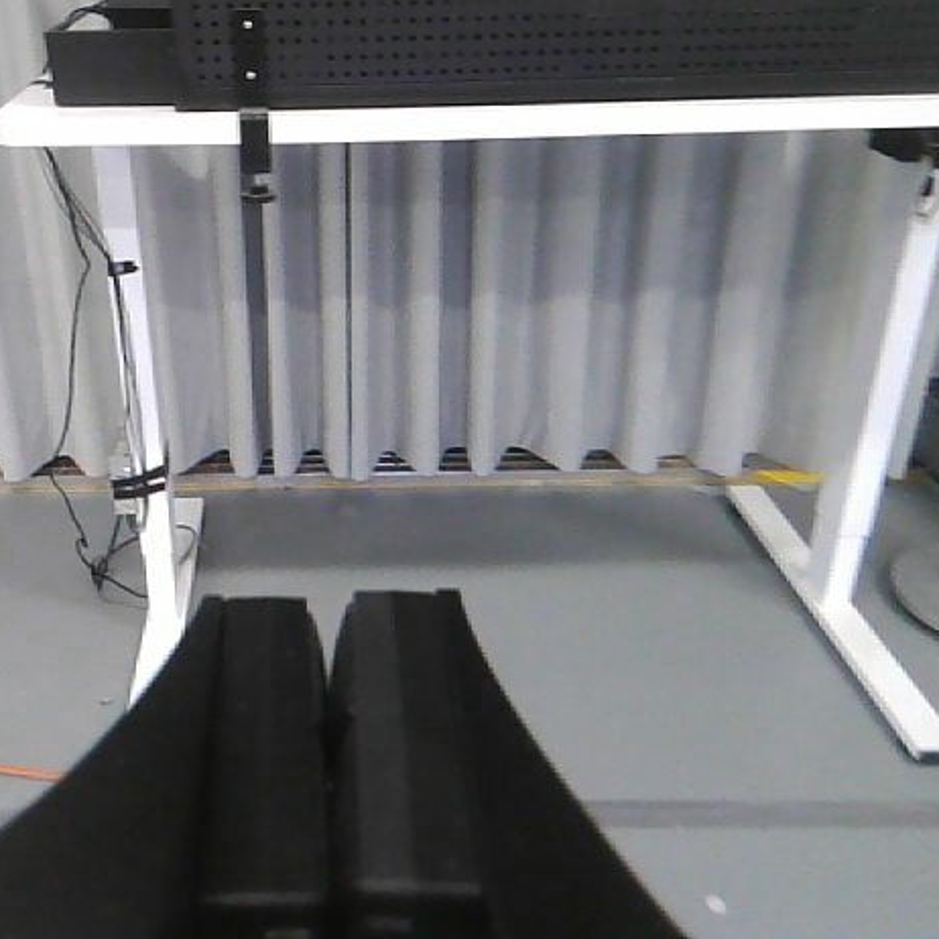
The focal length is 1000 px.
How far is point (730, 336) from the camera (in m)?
1.859
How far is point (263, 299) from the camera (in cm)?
182.6
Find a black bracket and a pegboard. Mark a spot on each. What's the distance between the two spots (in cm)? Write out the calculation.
Black bracket: pixel (251, 23), depth ≈ 96.8 cm
Pegboard: pixel (358, 33), depth ≈ 97.7 cm
Gap in the image plane ≈ 10.4 cm
Depth gap = 97.7 - 96.8 = 0.9 cm
Total distance = √(gap in the image plane² + depth gap²) = √(10.4² + 0.9²) = 10.4 cm
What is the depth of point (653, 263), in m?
1.797
